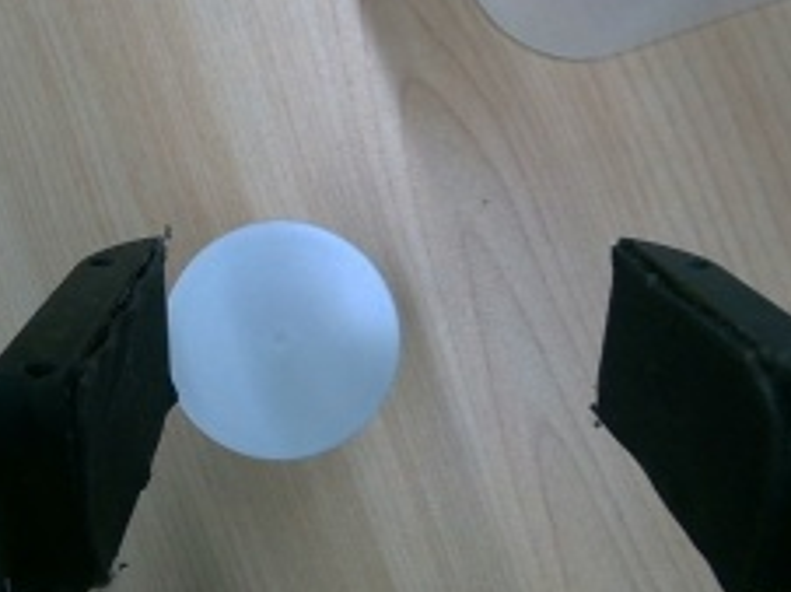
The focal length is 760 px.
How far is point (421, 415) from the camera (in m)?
0.18
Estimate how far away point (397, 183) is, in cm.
18.3
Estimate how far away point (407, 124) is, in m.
0.18
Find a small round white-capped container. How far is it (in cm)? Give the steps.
Location: (281, 338)
Opposite edges: (285, 222), (285, 460)
Size in pixels = 460 − 222 = 238 px
True size ≈ 4.0 cm
Depth = focal length × true size / size in pixels = 760 × 4.0 / 238 = 12.8 cm
